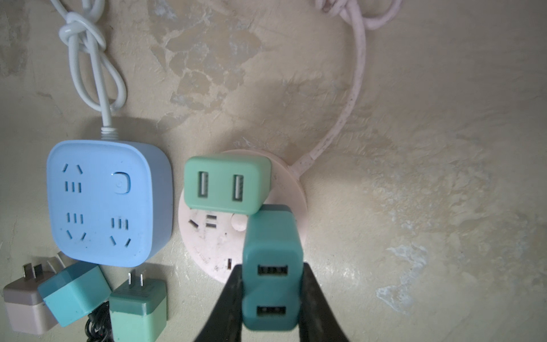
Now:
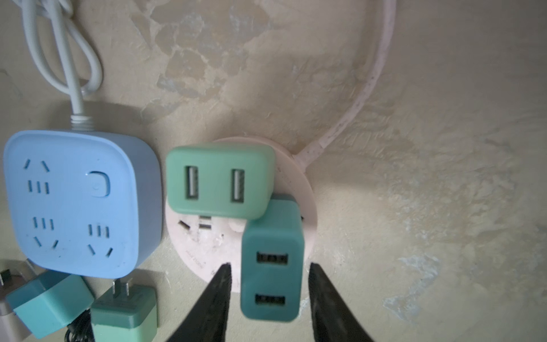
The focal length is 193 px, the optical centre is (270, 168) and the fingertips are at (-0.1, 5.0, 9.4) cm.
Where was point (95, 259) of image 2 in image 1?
[115, 249]
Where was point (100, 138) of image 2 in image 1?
[125, 144]
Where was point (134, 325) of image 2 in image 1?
[146, 312]
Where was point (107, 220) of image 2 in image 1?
[127, 213]
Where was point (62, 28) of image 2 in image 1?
[98, 59]
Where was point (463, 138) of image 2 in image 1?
[436, 135]
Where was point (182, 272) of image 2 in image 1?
[189, 266]
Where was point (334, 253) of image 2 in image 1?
[326, 244]
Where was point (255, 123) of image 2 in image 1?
[252, 129]
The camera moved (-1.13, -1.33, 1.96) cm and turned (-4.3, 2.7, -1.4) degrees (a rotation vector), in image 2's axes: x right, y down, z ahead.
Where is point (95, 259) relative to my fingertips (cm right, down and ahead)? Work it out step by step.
In image 1: (115, 249)
Lens distortion: small
Without the rotation = (115, 249) rotated by (4.3, -2.7, 1.4) degrees = (102, 231)
Shift in y = 231 - 259 = -28 px
Pixels from centre = 231 - 168 = 63 px
Depth = (focal length * move down - pixels from centre * move ahead) / shift = (193 * (-1.33) - 63 * 1.96) / (-28) = (-256.69 - 123.48) / (-28) = -380.17 / (-28) = 13.6 cm
Right of the camera ≈ -12.4 cm
Down from the camera ≈ 6.0 cm
Offset = (right, down, depth) - fingertips = (-12.4, 6.0, 13.6) - (-0.1, 5.0, 9.4) = (-12.3, 1.0, 4.2) cm
Between the fingers? no
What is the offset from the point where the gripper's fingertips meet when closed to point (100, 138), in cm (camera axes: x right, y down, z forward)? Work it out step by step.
In image 1: (125, 144)
Lens distortion: small
Without the rotation = (125, 144) rotated by (4.3, -2.7, 1.4) degrees = (109, 124)
Shift in y = 124 - 138 = -14 px
Pixels from centre = 124 - 168 = -44 px
Depth = (focal length * move down - pixels from centre * move ahead) / shift = (193 * (-1.33) - (-44) * 1.96) / (-14) = (-256.69 - (-86.24)) / (-14) = -170.45 / (-14) = 12.2 cm
Right of the camera = (x - centre x) * depth / focal length = (100 - 270) * 12.2 / 193 = -10.7 cm
Down from the camera = (y - centre y) * depth / focal length = (138 - 168) * 12.2 / 193 = -1.9 cm
Offset = (right, down, depth) - fingertips = (-10.7, -1.9, 12.2) - (-0.1, 5.0, 9.4) = (-10.6, -6.9, 2.8) cm
Between the fingers? no
